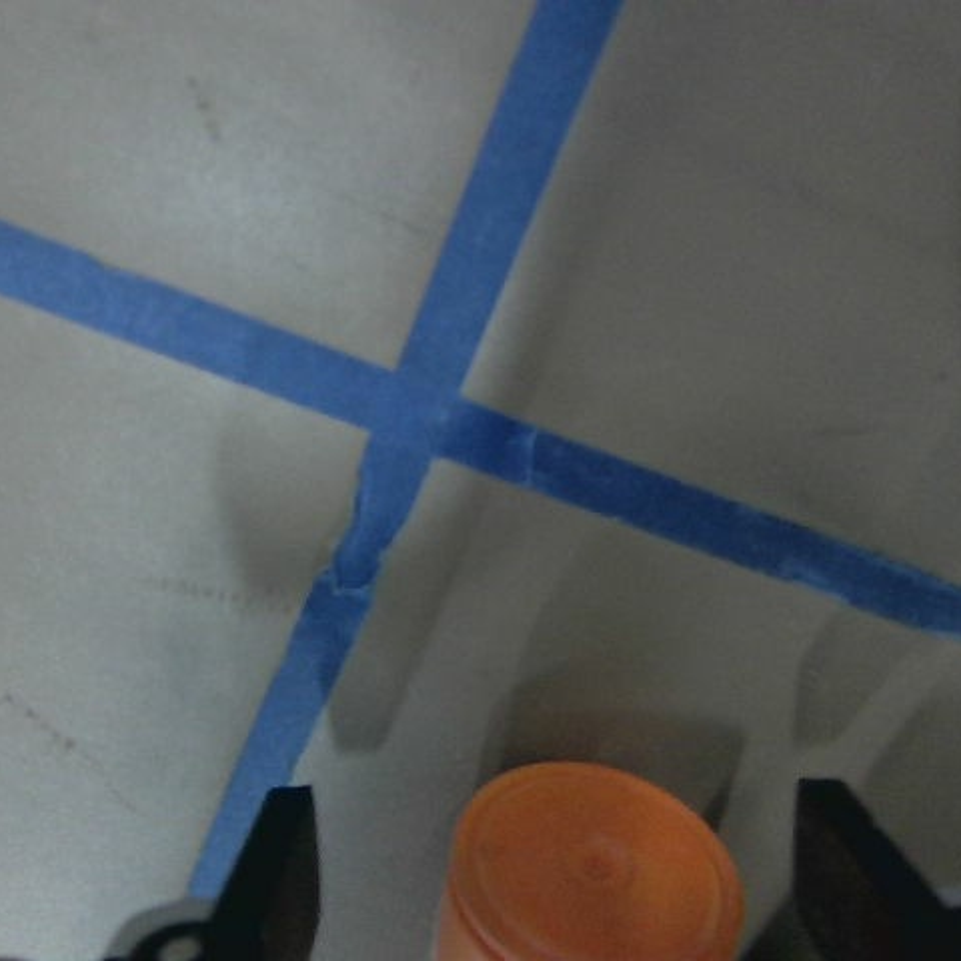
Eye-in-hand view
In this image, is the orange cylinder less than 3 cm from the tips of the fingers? Yes
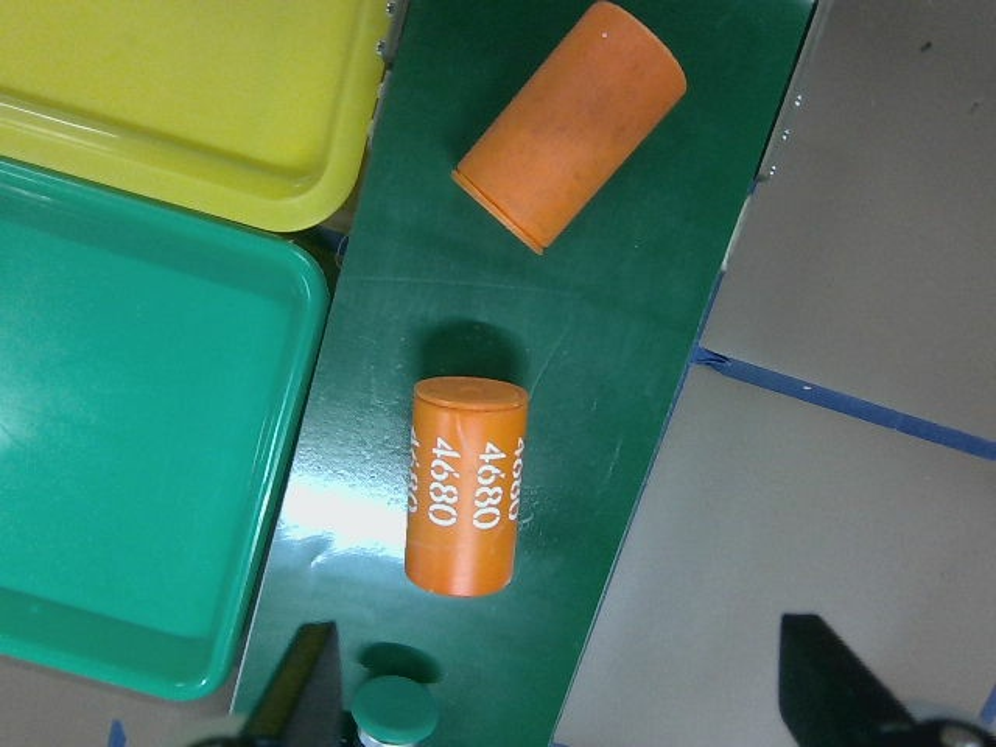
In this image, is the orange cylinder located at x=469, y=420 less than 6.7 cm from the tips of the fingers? No
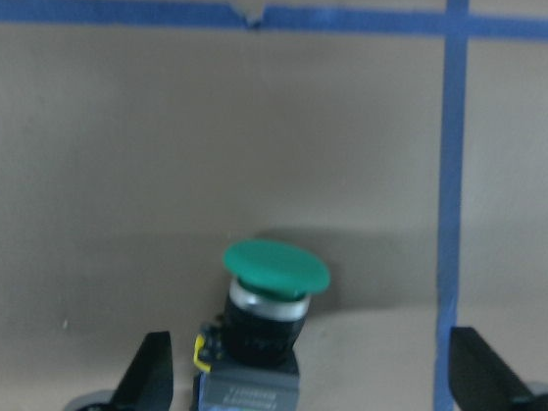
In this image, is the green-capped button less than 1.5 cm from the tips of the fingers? No
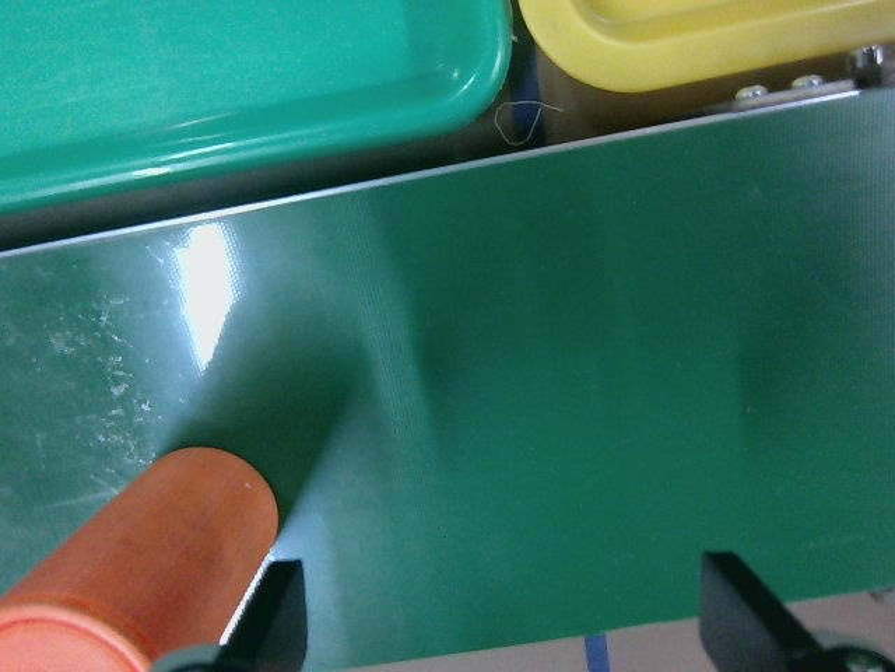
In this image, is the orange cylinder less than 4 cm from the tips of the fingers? No
